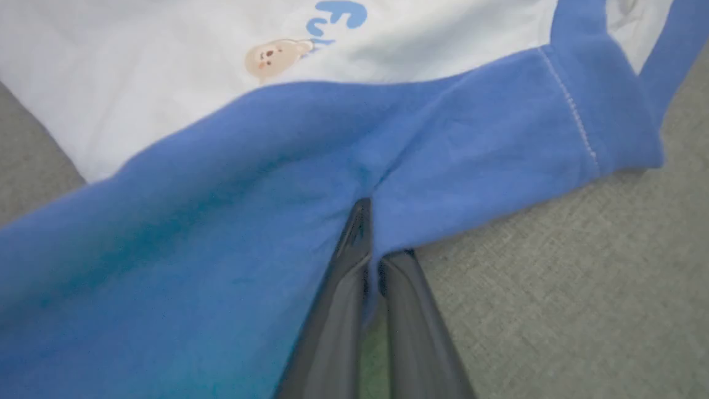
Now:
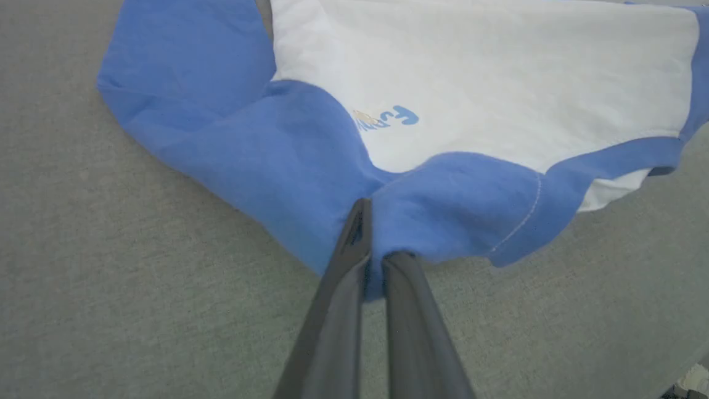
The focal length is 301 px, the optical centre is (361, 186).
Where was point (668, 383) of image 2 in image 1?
out of view
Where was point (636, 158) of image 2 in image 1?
out of view
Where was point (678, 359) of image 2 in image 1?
out of view
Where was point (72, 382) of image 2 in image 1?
out of view
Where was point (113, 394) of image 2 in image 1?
out of view
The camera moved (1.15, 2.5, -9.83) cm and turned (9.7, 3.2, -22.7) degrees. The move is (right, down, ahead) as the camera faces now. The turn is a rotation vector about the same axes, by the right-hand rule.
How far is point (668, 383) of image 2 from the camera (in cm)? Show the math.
Same point in image 1: out of view, so can't triangulate
Estimated depth ~ 17.1 cm
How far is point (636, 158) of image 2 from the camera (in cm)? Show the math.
Same point in image 1: out of view, so can't triangulate
Estimated depth ~ 16.6 cm
